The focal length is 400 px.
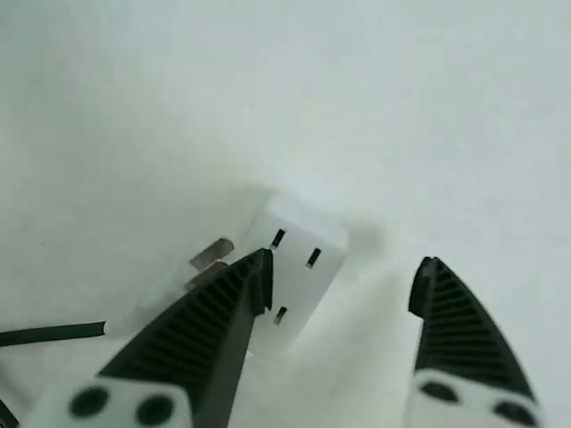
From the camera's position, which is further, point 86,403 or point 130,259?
point 130,259

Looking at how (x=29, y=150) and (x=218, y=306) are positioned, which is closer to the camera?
(x=218, y=306)

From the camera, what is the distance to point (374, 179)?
136 millimetres

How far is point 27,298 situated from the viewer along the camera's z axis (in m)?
0.161

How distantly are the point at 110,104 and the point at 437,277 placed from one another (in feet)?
0.383

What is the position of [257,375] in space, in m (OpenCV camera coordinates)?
(-0.009, 0.067, 0.163)

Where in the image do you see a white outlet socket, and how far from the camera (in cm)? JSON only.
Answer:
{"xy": [303, 264], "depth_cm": 14.4}

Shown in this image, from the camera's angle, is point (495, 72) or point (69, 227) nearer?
point (495, 72)

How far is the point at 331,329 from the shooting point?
0.155m

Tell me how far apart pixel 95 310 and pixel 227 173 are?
78 millimetres

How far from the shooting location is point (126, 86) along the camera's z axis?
13.4 cm

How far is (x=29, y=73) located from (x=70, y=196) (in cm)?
4.3

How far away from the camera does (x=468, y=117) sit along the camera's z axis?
0.420 feet

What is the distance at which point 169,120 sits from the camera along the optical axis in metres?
0.136

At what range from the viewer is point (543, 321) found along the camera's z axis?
14.4 centimetres

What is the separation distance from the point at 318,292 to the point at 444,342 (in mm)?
61

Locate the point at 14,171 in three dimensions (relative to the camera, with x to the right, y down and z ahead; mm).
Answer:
(-95, -13, 146)

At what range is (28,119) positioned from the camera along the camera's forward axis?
0.140m
